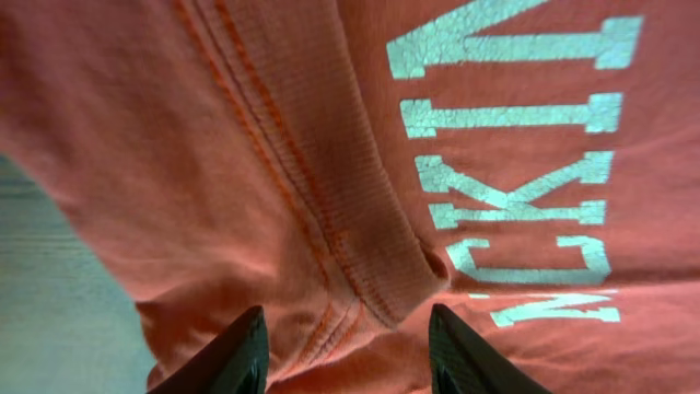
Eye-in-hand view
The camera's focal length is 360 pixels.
Roughly how far is the spot at pixel x=79, y=254 from the spot at pixel x=541, y=231 in the actual scene?
=> 5 inches
checking depth order, the spot at pixel x=245, y=174 or the spot at pixel x=79, y=254 nearer the camera?
=> the spot at pixel x=245, y=174
Looking at this photo, what's the depth of the spot at pixel x=261, y=287?
=> 4 inches
the spot at pixel x=480, y=183 further than 2 inches from cam
(Y/N)
=> Y
